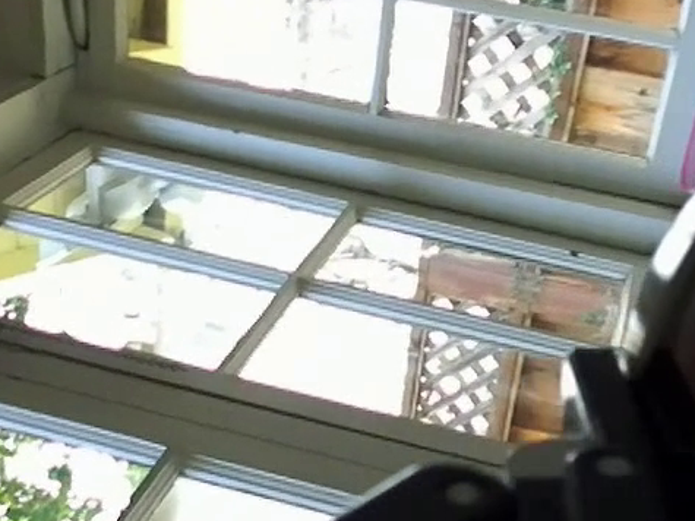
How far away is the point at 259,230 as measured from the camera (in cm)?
159.4

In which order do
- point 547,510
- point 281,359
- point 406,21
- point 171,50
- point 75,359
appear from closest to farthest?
point 547,510, point 75,359, point 281,359, point 406,21, point 171,50

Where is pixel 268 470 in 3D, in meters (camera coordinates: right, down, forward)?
(-0.074, 0.200, 1.021)

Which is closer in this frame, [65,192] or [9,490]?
[9,490]

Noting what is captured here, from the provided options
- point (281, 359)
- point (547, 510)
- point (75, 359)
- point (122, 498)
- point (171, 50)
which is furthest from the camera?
point (171, 50)

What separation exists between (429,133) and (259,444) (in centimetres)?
70.2

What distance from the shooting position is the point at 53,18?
5.260 feet

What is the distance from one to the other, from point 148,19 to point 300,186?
381 millimetres

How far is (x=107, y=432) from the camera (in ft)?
3.434

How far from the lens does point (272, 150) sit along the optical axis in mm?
1625

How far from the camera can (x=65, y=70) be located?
1.656m

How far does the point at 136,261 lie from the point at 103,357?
311 millimetres

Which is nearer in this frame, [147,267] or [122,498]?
[122,498]

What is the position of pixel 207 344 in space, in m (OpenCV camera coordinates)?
(-0.168, 0.102, 1.306)

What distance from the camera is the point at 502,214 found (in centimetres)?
157.6

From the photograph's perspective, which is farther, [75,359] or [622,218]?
[622,218]

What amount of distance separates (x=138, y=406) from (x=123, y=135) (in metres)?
0.697

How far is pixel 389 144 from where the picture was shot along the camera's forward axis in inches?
64.17

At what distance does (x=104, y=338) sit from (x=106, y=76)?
52.3 cm

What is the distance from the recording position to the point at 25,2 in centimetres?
156.7

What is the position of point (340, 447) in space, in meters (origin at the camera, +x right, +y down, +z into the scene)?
(-0.007, 0.186, 1.063)

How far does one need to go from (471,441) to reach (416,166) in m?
0.590

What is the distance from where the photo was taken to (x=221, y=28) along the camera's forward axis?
172.4 cm
